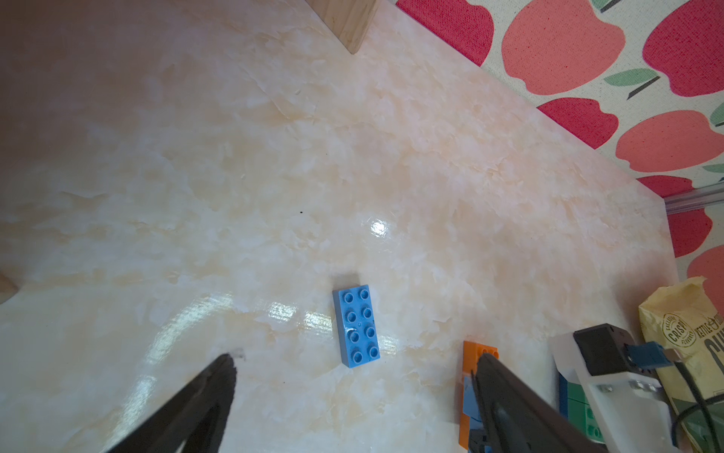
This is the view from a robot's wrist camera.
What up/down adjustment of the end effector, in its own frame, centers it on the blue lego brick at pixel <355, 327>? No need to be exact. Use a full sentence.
The TCP, moving up or down in gripper coordinates to center on the blue lego brick at pixel <355, 327>, needs to go 4 inches down.
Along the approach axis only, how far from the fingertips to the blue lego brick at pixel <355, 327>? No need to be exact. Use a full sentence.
In the gripper's forward direction, the gap from the tips to the blue lego brick at pixel <355, 327> measures 4 inches.
